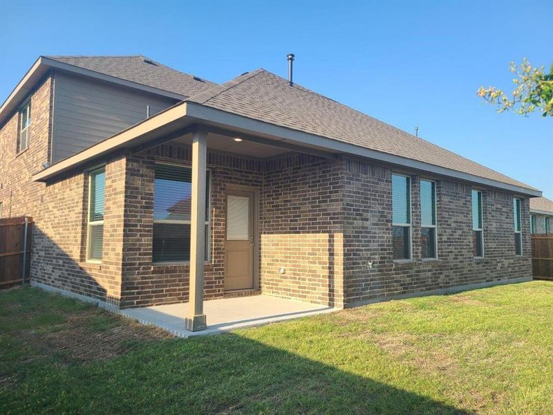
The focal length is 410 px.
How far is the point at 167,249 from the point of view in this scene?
25.1 ft

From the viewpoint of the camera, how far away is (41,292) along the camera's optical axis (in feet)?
31.2

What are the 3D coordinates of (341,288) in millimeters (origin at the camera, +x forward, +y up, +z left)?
(7457, -1457, -1182)

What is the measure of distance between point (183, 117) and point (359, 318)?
408cm

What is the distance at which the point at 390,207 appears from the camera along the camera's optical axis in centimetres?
873

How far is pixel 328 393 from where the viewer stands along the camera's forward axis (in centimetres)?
367

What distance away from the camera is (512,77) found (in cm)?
384

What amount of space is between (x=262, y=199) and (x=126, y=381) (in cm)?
568

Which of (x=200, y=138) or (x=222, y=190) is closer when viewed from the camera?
(x=200, y=138)

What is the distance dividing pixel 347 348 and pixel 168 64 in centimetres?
1350

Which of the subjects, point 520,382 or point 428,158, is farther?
point 428,158

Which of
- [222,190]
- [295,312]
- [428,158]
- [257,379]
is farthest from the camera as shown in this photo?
[428,158]

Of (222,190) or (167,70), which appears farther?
(167,70)

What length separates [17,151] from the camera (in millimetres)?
13055

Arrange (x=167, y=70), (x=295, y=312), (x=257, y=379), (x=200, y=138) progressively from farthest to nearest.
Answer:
(x=167, y=70)
(x=295, y=312)
(x=200, y=138)
(x=257, y=379)

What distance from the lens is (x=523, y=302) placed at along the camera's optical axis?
8500 mm

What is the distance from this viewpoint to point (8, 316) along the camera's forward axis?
23.2ft

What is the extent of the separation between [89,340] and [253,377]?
8.74 feet

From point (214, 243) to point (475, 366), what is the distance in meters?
5.21

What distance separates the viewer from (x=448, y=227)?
10.2m

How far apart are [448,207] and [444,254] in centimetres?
116

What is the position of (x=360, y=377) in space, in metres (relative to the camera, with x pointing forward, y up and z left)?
(4.02, -1.66, -0.82)

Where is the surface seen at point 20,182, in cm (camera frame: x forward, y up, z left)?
(1241, 76, 771)
